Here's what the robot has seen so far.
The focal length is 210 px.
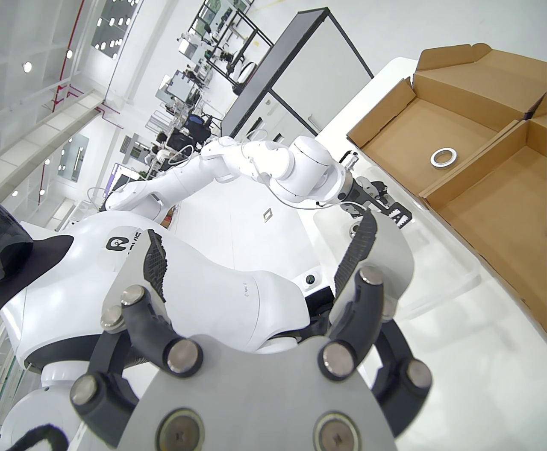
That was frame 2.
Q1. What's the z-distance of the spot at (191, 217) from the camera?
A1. 13.6ft

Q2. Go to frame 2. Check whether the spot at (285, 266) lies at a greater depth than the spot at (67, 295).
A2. yes

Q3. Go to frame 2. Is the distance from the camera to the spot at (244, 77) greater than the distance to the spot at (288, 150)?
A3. yes

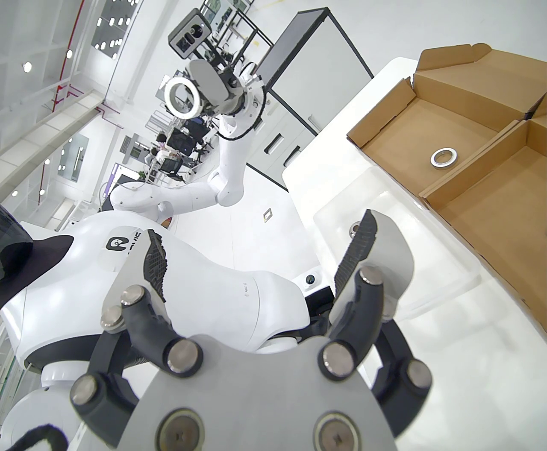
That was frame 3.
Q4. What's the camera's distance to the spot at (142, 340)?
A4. 0.2ft

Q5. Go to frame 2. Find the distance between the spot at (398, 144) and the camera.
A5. 1.8ft

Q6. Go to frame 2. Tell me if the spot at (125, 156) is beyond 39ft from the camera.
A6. no

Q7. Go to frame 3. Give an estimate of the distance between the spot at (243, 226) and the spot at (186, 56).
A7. 7.6ft

